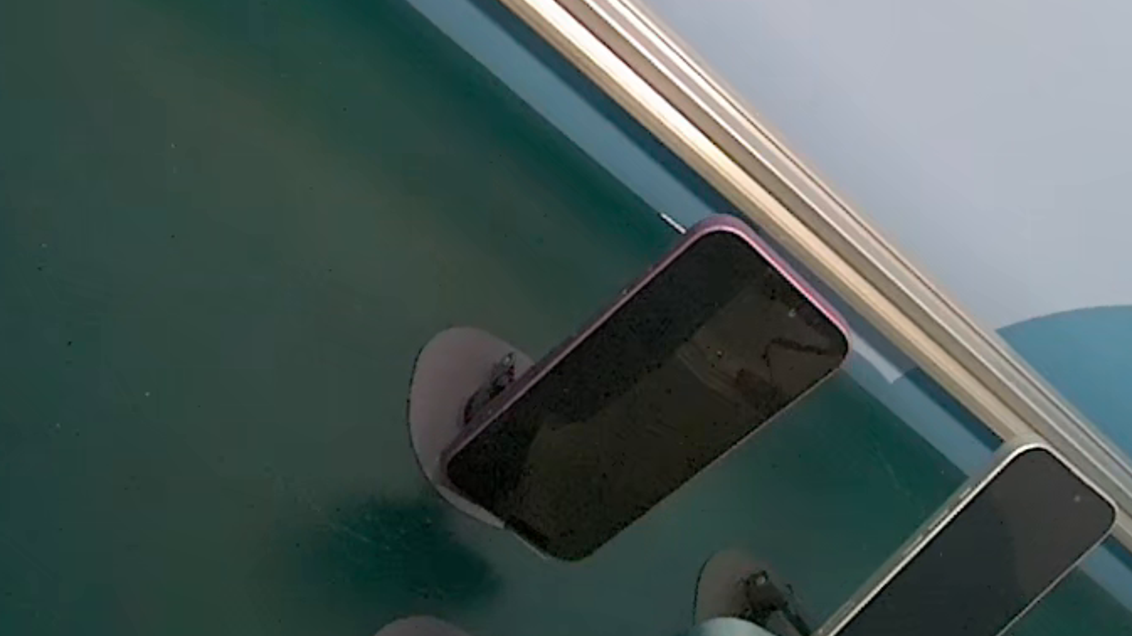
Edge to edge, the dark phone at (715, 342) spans 6.7 cm.
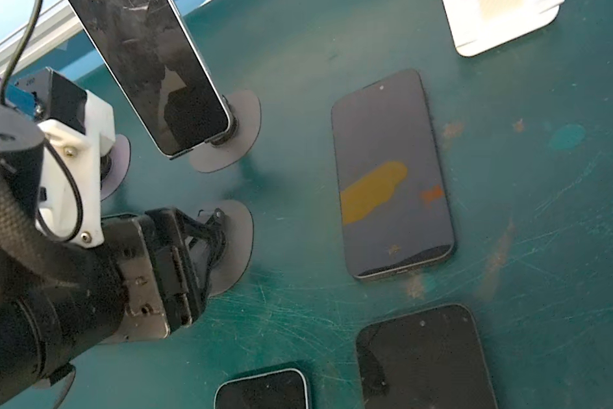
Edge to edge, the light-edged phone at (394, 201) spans 7.0 cm.
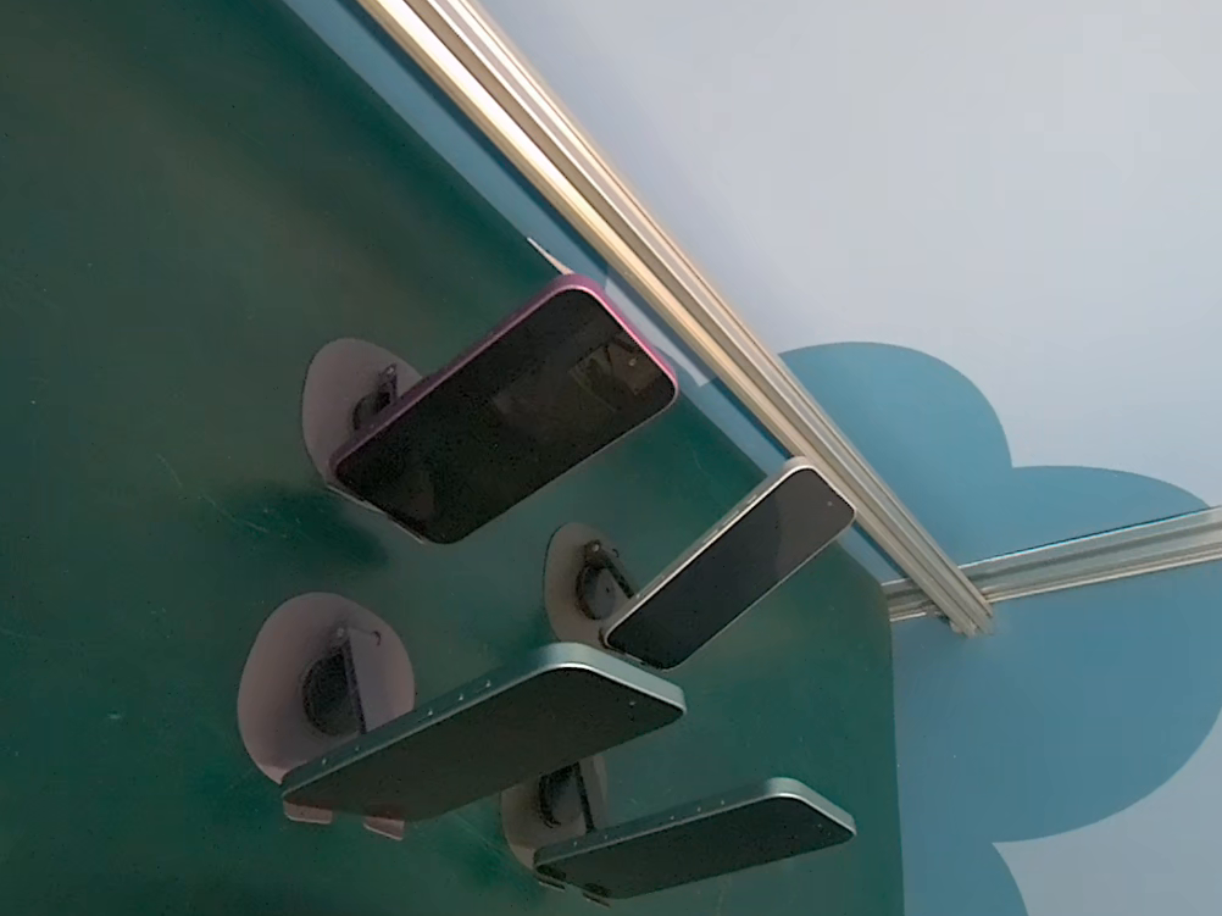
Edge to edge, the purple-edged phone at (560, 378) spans 6.7 cm.
